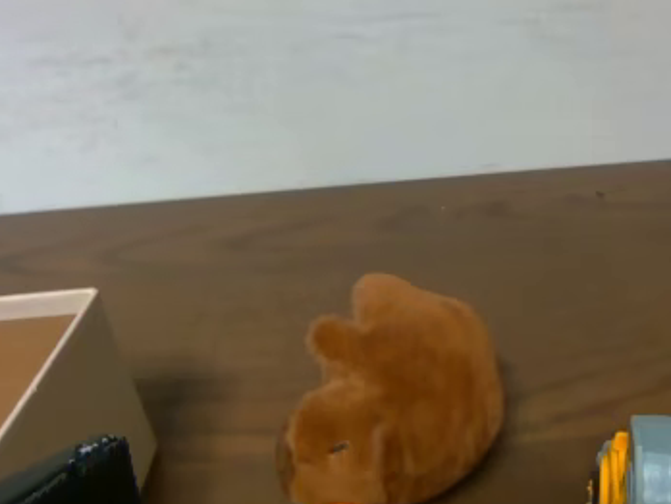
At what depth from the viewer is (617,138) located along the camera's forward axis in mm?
584

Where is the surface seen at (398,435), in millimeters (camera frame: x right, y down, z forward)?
(26, 75, 254)

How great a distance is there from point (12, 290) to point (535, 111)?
0.474 metres

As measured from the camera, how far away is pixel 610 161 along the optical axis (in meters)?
0.595

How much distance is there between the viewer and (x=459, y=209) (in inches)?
21.80

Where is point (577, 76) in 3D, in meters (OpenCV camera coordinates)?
(0.225, -0.163, 0.557)

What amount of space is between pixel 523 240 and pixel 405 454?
0.924 ft

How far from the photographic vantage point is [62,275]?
0.542m

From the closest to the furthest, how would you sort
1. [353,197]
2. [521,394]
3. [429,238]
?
[521,394], [429,238], [353,197]

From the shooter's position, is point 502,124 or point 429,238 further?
point 502,124

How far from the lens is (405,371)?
26.4 centimetres

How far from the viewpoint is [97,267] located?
1.786 ft

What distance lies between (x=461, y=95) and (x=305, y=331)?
0.928 feet

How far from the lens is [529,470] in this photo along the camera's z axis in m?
0.296

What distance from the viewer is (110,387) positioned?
0.308 m

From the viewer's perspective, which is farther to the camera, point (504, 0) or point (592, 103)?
point (592, 103)

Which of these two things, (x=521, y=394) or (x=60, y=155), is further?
(x=60, y=155)

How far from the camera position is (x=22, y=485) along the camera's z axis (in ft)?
0.274

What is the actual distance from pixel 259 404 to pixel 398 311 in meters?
0.132

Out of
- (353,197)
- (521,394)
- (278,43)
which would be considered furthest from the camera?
(353,197)

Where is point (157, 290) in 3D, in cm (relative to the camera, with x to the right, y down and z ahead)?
(-13.4, 3.0, 50.0)

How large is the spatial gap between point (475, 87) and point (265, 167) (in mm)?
214
